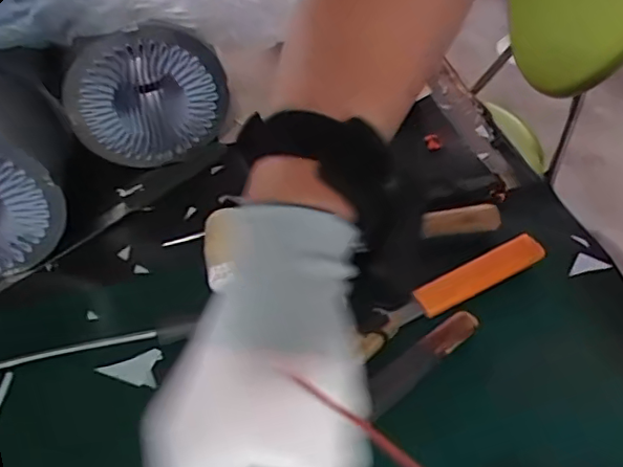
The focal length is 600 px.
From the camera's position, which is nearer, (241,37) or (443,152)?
(241,37)

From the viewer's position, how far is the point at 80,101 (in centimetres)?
57.9

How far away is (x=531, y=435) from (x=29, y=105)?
0.526 meters

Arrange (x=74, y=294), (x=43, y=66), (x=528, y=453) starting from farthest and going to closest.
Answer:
(x=43, y=66)
(x=74, y=294)
(x=528, y=453)

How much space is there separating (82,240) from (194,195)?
120 mm

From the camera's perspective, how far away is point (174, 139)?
2.108ft

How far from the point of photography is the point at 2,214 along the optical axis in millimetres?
505

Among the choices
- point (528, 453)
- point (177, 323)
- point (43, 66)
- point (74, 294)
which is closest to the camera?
point (528, 453)

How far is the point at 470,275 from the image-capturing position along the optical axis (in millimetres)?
498

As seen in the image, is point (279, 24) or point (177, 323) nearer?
point (177, 323)

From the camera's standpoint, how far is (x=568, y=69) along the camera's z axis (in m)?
1.181

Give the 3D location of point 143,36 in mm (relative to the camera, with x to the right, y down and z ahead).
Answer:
(-153, -180, 549)

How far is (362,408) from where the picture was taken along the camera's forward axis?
0.230 metres

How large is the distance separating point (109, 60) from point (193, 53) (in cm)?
7.8

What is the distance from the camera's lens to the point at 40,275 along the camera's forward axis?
0.554 metres

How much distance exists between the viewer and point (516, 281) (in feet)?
1.656

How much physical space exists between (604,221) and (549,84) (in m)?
0.655

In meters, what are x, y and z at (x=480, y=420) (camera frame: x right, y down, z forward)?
(0.124, 0.137, 0.441)

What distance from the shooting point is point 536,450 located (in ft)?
1.439

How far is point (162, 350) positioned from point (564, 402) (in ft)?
1.029

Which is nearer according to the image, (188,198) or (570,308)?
(570,308)

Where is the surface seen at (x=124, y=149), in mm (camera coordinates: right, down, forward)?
(-195, -88, 629)
